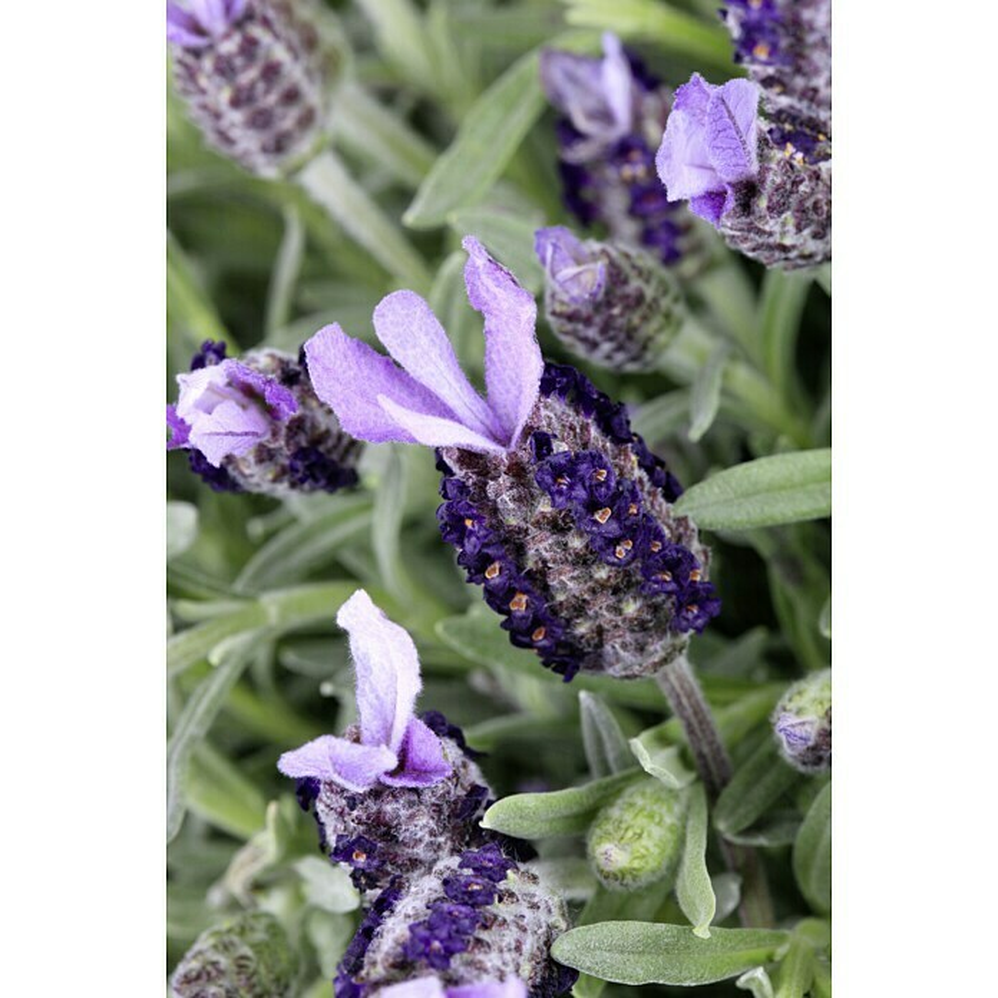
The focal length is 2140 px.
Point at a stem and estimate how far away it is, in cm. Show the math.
Pixel: (716, 782)
Edge pixels: (673, 661), (764, 925)
Size in pixels = √((764 - 673)² + (925 - 661)²) = 279 px
Actual size ≈ 2.6 cm
Distance from the camera = focal length × actual size / size in pixels = 2140 × 2.6 / 279 = 19.9 cm
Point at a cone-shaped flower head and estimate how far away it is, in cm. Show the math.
Pixel: (529, 478)
Edge pixels: (379, 306), (676, 654)
Size in pixels = √((676 - 379)² + (654 - 306)²) = 458 px
Actual size ≈ 3.7 cm
Distance from the camera = focal length × actual size / size in pixels = 2140 × 3.7 / 458 = 17.3 cm
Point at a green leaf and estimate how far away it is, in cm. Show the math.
Pixel: (664, 951)
Edge pixels: (552, 951), (785, 942)
Size in pixels = √((785 - 552)² + (951 - 942)²) = 233 px
Actual size ≈ 2.0 cm
Distance from the camera = focal length × actual size / size in pixels = 2140 × 2.0 / 233 = 18.4 cm
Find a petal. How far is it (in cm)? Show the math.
Pixel: (505, 339)
Edge pixels: (473, 237), (518, 442)
Size in pixels = √((518 - 473)² + (442 - 237)²) = 210 px
Actual size ≈ 1.6 cm
Distance from the camera = focal length × actual size / size in pixels = 2140 × 1.6 / 210 = 16.3 cm
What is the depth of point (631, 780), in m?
0.198
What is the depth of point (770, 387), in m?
0.240
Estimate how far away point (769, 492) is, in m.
0.201
